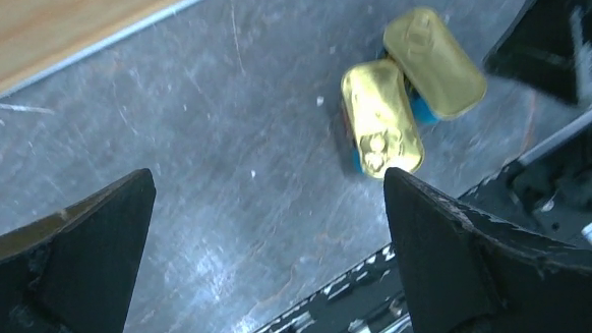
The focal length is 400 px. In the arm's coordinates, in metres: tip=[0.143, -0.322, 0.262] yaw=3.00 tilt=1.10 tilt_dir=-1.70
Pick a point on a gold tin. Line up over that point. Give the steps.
Gold tin: pixel (387, 140)
Spot straight below the gripper: (274, 201)
Error right in the image: about 0.098 m
Error up in the image: about 0.050 m
Image right, in the arm's axes = (cos(yaw), sin(yaw)) = (cos(3.00), sin(3.00)) = (-0.990, 0.141)
Image up, in the arm's axes = (-sin(yaw), cos(yaw)) = (-0.141, -0.990)
Move = error right * image right + error up * image up = 0.098 * (-0.990, 0.141) + 0.050 * (-0.141, -0.990) = (-0.104, -0.036) m
Goal = tip + move = (0.143, -0.322) + (-0.104, -0.036) = (0.039, -0.358) m
Distance to move = sqrt((-0.104)^2 + (-0.036)^2) = 0.110 m
Already lined up (within 0.02 m)? 0.110 >= 0.02, so no
